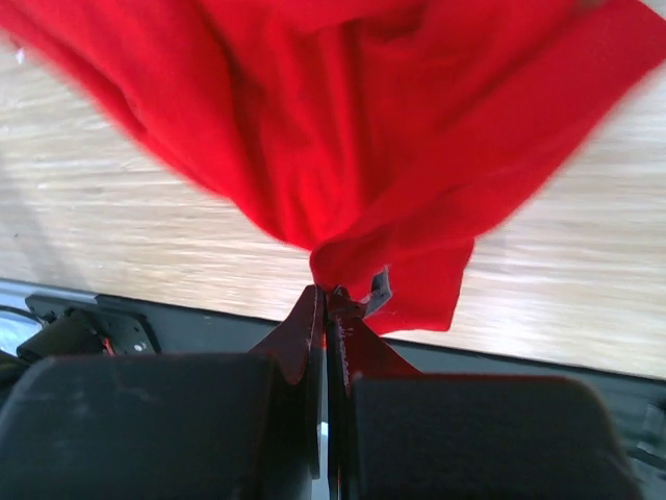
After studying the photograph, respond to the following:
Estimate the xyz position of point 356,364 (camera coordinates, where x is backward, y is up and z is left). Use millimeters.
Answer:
(-81, -23, -4)

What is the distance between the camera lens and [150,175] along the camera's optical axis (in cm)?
29.8

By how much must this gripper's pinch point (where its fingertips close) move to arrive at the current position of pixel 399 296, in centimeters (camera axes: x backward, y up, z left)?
(-7.0, -0.7, -3.7)

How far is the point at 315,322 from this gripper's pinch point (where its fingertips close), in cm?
4.2

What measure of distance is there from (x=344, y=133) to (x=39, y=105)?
25.6cm

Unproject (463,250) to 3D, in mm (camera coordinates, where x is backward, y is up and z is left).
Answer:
(-216, -1, -68)

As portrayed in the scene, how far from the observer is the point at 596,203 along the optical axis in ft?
0.614

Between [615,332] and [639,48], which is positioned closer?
[639,48]

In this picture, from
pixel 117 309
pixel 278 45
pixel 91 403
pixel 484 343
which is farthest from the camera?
pixel 117 309

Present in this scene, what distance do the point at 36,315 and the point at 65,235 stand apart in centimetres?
16.6

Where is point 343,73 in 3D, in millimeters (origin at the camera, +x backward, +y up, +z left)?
(-196, 85, -5)

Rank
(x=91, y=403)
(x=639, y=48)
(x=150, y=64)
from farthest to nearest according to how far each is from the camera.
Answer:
(x=150, y=64) > (x=639, y=48) > (x=91, y=403)

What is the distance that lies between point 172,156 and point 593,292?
0.256m

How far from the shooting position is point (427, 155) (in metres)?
0.196

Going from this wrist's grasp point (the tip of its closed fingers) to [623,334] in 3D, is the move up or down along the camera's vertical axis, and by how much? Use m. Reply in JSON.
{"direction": "down", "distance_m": 0.027}

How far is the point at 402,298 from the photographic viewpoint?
22.0cm

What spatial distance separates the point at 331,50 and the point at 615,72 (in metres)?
0.119

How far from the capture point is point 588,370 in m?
0.236

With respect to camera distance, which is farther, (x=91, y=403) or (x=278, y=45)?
(x=278, y=45)

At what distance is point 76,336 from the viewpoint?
41.4 centimetres

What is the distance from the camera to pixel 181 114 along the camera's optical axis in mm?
231

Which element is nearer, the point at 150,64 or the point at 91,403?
the point at 91,403

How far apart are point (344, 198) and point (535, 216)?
3.86 inches

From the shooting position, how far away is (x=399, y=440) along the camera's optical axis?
31mm

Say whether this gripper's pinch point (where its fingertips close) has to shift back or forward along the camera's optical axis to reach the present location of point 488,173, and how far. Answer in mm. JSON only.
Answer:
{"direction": "forward", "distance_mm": 38}

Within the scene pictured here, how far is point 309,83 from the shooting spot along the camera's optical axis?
0.206 meters

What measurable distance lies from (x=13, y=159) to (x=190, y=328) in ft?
0.711
